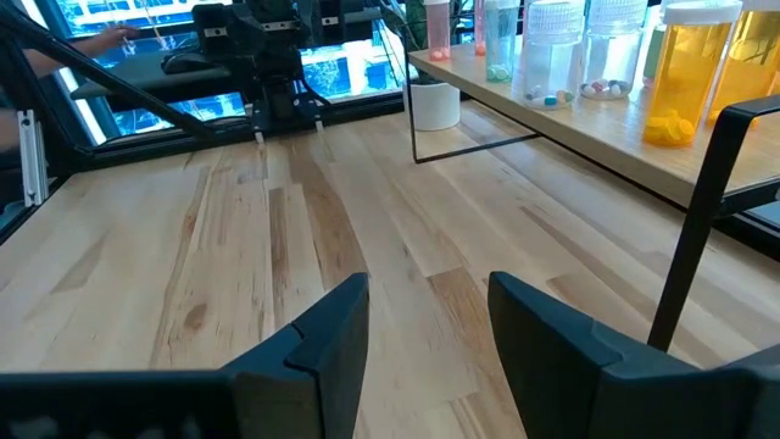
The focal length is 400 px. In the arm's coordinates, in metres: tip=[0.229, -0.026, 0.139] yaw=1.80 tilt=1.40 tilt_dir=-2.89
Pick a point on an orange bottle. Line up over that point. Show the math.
Orange bottle: at (689, 73)
Where the gripper would land: below the picture
Error right in the picture: about 0.123 m
Error up in the picture: about 0.100 m
Picture right, in the arm's axes = (cos(yaw), sin(yaw)) = (cos(1.80), sin(1.80)) = (-0.227, 0.974)
Picture up, in the arm's axes = (-sin(yaw), cos(yaw)) = (-0.974, -0.227)
Move = error right * picture right + error up * picture up = 0.123 * (-0.227, 0.974) + 0.100 * (-0.974, -0.227) = (-0.125, 0.097) m
New position = tip + move = (0.229, -0.026) + (-0.125, 0.097) = (0.104, 0.071) m
Length of the move = sqrt((-0.125)^2 + 0.097^2) = 0.158 m
Lined up before moving (within 0.02 m)? 0.158 >= 0.02, so no
